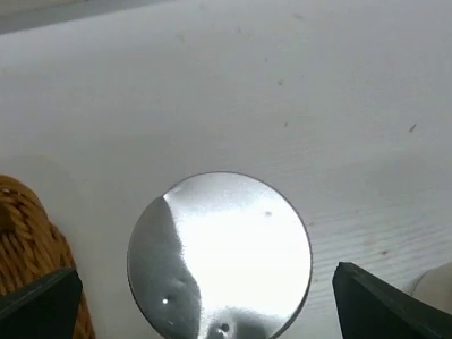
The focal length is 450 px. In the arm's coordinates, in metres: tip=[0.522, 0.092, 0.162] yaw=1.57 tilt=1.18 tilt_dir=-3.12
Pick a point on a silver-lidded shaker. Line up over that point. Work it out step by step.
Silver-lidded shaker: at (219, 261)
Where the gripper would land: (205, 276)
Gap right in the image ≈ 0.005 m
Gap up in the image ≈ 0.002 m
Image right, in the arm's axes = (cos(yaw), sin(yaw)) = (cos(1.57), sin(1.57)) = (0.001, 1.000)
Image up, in the arm's axes = (-sin(yaw), cos(yaw)) = (-1.000, 0.001)
Move = gap right * image right + gap up * image up = 0.005 * (0.001, 1.000) + 0.002 * (-1.000, 0.001) = (-0.002, 0.005) m
Goal = tip + move = (0.522, 0.092) + (-0.002, 0.005) = (0.520, 0.097) m
Length of the move = sqrt((-0.002)^2 + 0.005^2) = 0.005 m
Lined up before moving (within 0.02 m)? 0.005 < 0.02, so yes
